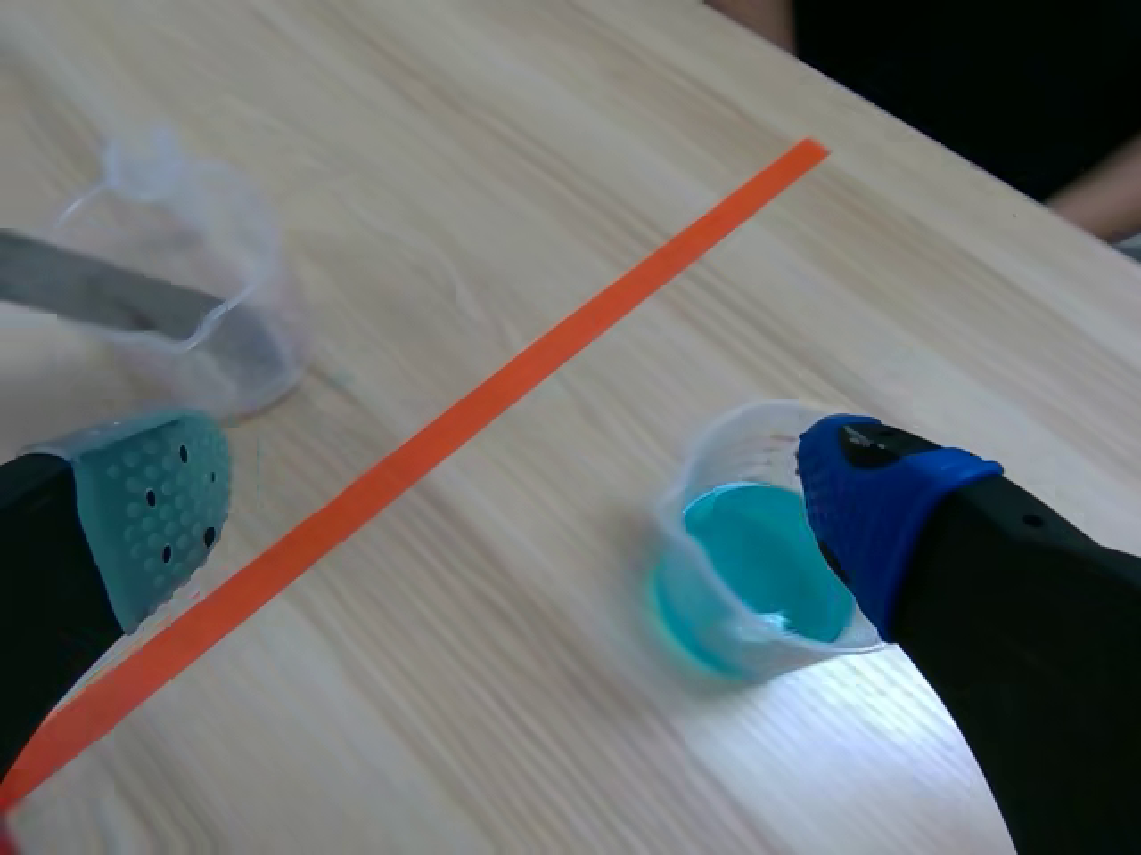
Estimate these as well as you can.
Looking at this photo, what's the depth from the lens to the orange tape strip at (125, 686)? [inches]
about 11.0 inches
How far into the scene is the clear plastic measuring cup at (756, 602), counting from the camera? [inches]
about 11.6 inches
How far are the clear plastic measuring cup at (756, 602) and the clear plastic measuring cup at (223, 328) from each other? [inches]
about 9.5 inches
